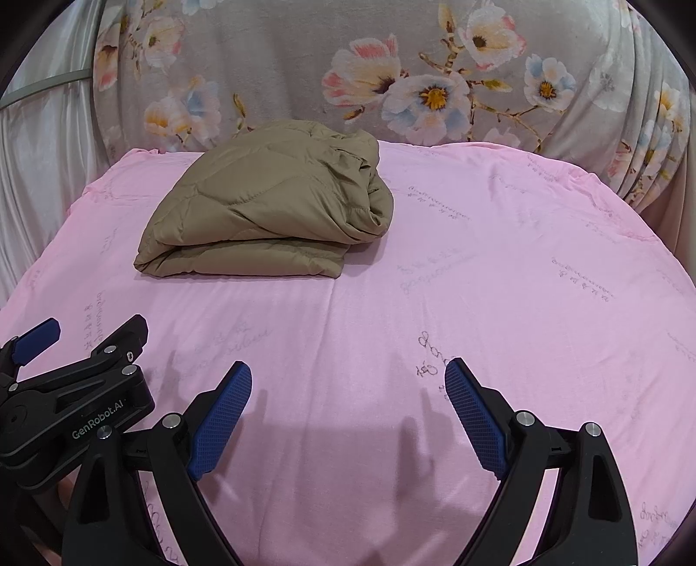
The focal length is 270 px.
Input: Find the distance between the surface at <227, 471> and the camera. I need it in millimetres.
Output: 111 millimetres.
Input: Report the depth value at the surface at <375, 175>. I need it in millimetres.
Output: The camera is 268 millimetres from the surface at <375, 175>.
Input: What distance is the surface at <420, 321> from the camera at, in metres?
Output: It's 0.194 metres away.
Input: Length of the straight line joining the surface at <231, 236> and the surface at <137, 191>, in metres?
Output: 0.432 metres or so.
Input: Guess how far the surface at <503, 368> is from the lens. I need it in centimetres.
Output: That's 16.0 centimetres.
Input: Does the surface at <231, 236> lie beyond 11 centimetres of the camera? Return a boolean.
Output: true
